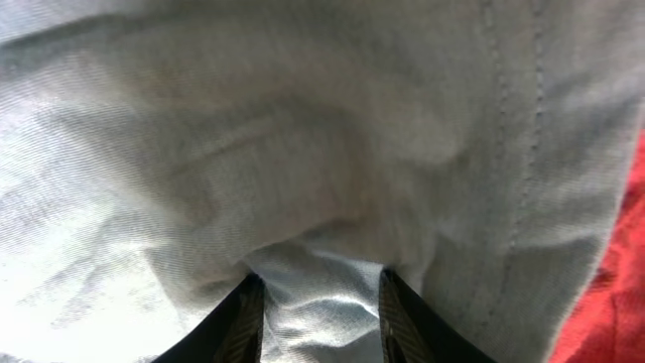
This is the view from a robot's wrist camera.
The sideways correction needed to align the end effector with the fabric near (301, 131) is 4mm to the left.
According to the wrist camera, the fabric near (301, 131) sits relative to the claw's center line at 50mm up.
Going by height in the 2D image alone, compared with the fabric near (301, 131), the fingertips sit lower.
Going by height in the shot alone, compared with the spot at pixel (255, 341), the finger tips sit higher.
